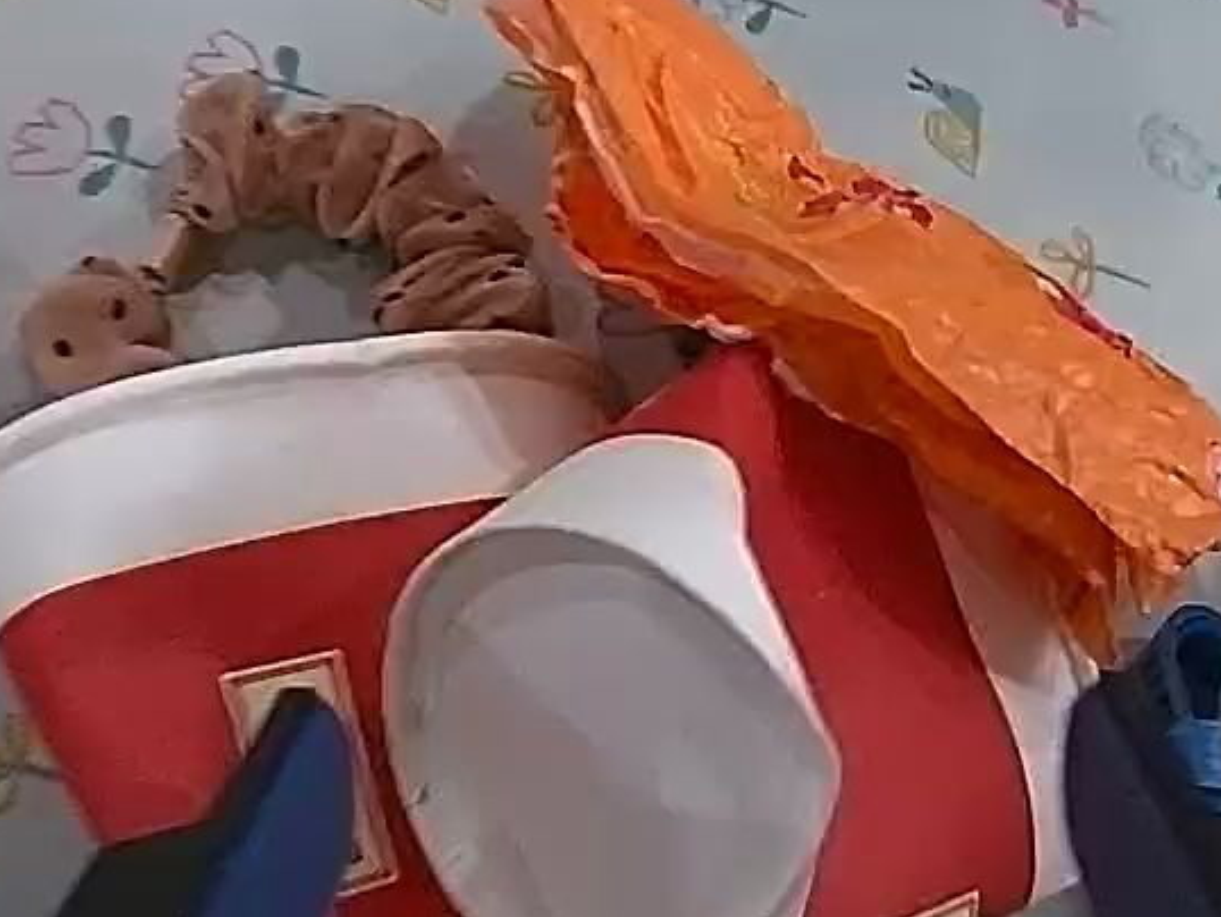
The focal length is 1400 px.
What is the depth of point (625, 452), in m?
0.13
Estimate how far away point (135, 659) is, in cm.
13.6
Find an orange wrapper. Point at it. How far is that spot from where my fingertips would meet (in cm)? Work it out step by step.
Where the fingertips would meet: at (698, 700), depth ~ 13.1 cm
Orange wrapper: at (691, 184), depth ~ 15.7 cm
Forward = object depth - fingertip depth = 15.7 - 13.1 = 2.6 cm
Right of the fingertips ~ -0.1 cm
Down from the fingertips ~ -5.2 cm
Straight-line distance = sqrt(forward**2 + right**2 + down**2) = sqrt(2.6**2 + (-0.1)**2 + (-5.2)**2) = 5.8 cm
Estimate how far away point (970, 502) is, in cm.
17.2
